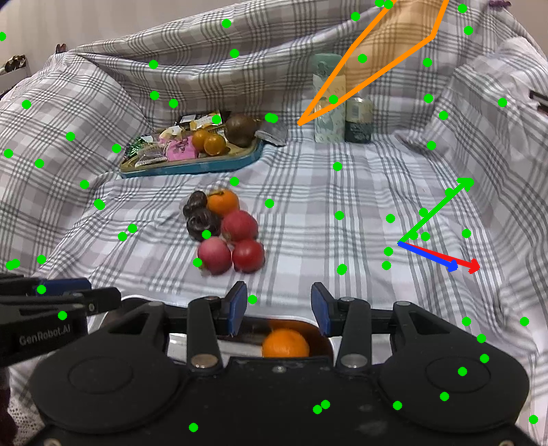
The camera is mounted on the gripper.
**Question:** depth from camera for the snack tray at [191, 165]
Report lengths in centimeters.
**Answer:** 42.4

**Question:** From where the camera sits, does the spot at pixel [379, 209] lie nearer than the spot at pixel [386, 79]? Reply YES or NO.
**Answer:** YES.

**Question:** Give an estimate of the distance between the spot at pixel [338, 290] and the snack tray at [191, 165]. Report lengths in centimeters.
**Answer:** 32.8

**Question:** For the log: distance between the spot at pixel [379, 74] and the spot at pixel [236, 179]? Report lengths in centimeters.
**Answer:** 35.1

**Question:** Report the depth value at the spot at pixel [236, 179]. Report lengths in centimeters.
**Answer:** 39.3

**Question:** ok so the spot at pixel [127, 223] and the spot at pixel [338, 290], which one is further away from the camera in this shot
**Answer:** spot at pixel [127, 223]

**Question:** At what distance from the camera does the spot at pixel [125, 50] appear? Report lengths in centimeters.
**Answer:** 43.2

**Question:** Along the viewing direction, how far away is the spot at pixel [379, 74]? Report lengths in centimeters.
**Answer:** 42.1

